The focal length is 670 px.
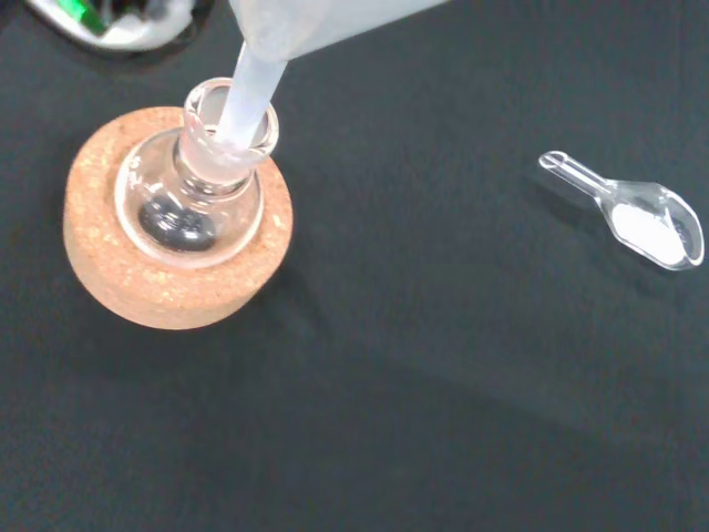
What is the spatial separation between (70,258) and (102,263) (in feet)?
0.095

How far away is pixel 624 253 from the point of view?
1.203 feet

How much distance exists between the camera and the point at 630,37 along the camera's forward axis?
0.436 meters

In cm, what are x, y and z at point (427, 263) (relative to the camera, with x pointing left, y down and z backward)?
(-3.2, -0.2, -31.2)

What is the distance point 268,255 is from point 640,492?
0.210m

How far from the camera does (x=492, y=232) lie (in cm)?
33.4

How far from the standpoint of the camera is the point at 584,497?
0.304 m

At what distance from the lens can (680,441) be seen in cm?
33.9

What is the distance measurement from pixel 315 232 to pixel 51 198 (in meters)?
0.103

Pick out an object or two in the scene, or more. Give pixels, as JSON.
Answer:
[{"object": "translucent funnel", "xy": [249, 94]}, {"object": "small clear round-bottom flask", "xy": [189, 198]}, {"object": "cork ring", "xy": [166, 233]}]

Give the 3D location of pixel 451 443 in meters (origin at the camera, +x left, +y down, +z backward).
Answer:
(-0.039, 0.075, -0.286)

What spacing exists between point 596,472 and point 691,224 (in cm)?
15.4

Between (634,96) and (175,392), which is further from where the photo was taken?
(634,96)

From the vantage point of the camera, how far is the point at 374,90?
33.3 centimetres

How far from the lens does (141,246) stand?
228 millimetres

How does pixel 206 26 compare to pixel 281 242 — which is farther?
pixel 206 26

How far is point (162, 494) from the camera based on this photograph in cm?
23.3

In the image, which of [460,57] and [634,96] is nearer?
[460,57]
